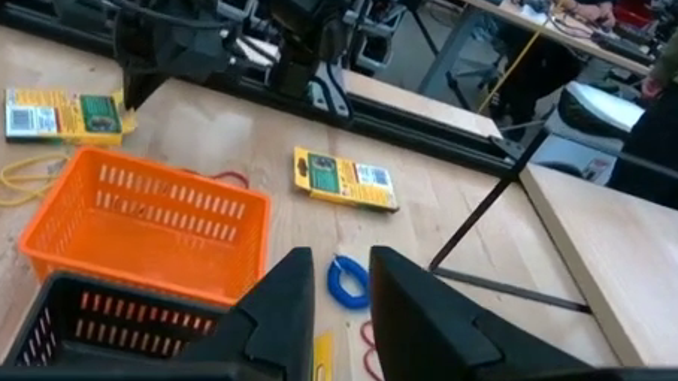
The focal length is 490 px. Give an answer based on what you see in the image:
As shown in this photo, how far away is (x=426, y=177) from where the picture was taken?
2.105 feet

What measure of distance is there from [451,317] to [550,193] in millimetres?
353

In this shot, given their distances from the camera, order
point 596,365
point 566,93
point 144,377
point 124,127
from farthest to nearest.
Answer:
point 566,93
point 596,365
point 124,127
point 144,377

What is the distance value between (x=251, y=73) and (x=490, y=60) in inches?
105.20

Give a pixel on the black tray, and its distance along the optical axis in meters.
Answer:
(96, 323), 0.285 meters

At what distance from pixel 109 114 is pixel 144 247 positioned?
169mm

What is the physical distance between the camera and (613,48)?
2.390m

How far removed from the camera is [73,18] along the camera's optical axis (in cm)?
36.2

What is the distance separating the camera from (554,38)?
7.250 ft

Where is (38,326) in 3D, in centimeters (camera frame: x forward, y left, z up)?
(24.5, 16.2, -7.4)

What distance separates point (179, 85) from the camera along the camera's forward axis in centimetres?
57.0

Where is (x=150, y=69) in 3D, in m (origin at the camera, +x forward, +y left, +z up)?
(0.413, 0.169, 0.108)

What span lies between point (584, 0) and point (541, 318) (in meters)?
2.607

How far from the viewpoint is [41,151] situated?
1.322 ft

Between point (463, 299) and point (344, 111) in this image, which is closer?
point (463, 299)

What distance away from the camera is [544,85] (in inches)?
109.19

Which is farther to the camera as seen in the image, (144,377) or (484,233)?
(484,233)

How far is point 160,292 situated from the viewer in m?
0.288
